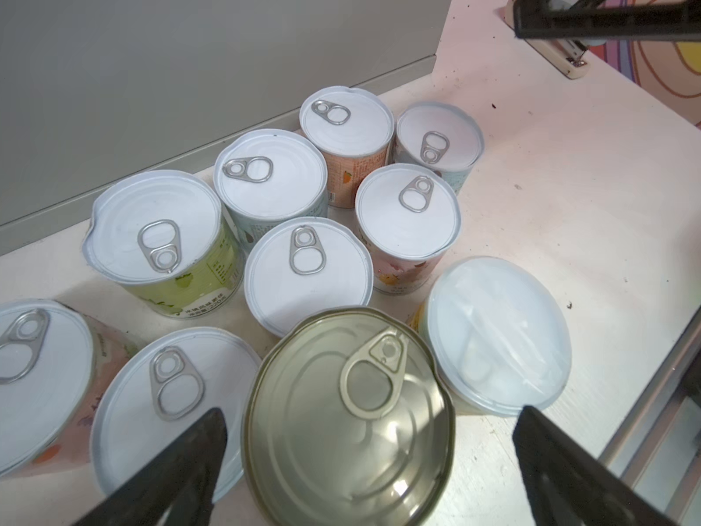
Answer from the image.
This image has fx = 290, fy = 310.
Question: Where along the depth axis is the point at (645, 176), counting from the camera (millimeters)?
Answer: It's 322 millimeters away.

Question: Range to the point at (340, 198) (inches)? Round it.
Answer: Close to 10 inches.

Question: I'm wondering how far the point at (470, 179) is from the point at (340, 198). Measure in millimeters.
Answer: I'd say 143 millimeters.

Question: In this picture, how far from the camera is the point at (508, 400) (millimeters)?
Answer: The point at (508, 400) sits about 132 millimeters away.

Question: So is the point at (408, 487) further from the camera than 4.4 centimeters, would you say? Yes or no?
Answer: Yes

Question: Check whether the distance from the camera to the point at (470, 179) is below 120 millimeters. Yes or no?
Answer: No

